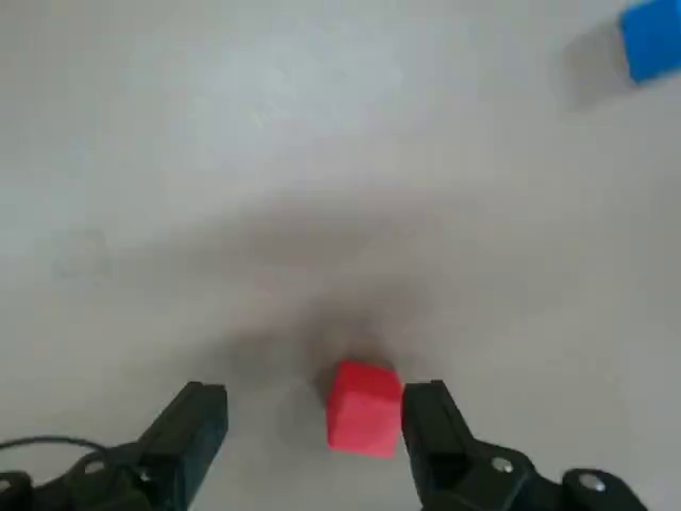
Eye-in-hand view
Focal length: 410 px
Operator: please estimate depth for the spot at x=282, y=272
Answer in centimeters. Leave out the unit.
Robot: 22.9
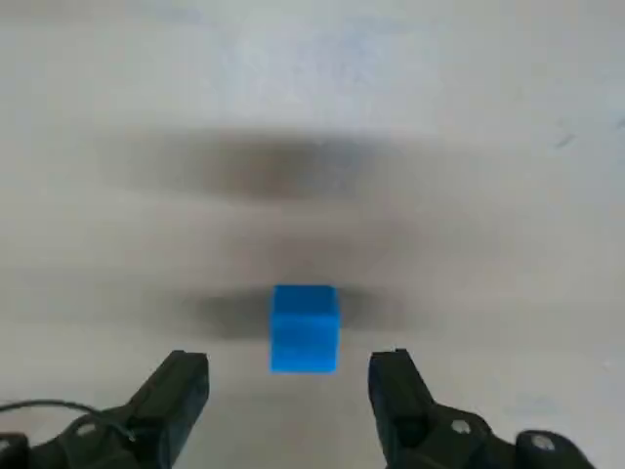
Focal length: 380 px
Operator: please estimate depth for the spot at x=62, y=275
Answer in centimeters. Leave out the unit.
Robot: 21.0
